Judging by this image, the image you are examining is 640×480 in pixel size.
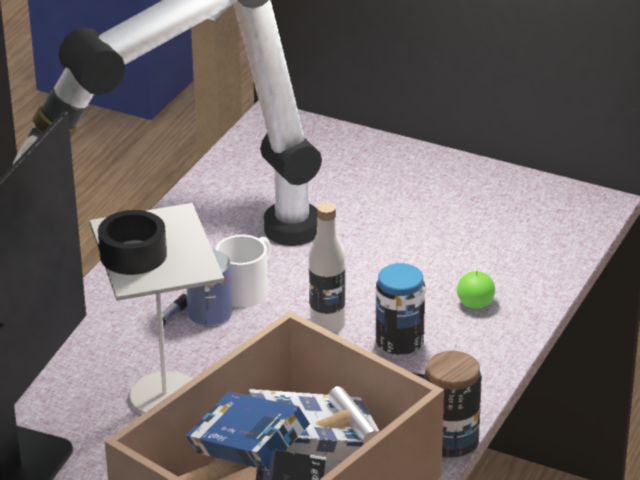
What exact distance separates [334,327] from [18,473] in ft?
1.96

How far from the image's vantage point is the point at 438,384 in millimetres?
3156

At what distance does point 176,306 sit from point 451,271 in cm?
47.9

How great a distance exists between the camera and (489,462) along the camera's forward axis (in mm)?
4274

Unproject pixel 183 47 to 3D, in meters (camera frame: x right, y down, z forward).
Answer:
(-0.348, -0.491, 5.403)

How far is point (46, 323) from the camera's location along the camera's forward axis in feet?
10.67

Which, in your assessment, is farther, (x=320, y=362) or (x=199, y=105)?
(x=199, y=105)

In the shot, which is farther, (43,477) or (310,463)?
(43,477)

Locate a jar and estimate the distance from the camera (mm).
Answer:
(457, 399), 3159 mm

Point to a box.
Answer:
(247, 429)

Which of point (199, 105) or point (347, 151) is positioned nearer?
point (347, 151)

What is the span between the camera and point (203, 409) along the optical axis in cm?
315.4

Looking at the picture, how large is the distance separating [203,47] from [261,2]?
3.191ft

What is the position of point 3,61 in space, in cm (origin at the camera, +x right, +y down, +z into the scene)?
(-74.2, -41.9, 496.8)

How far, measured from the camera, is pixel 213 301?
347.3 cm

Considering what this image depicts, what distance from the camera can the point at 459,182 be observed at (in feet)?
12.63

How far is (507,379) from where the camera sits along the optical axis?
3.39 m

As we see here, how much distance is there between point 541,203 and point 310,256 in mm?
561

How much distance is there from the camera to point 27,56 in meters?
5.62
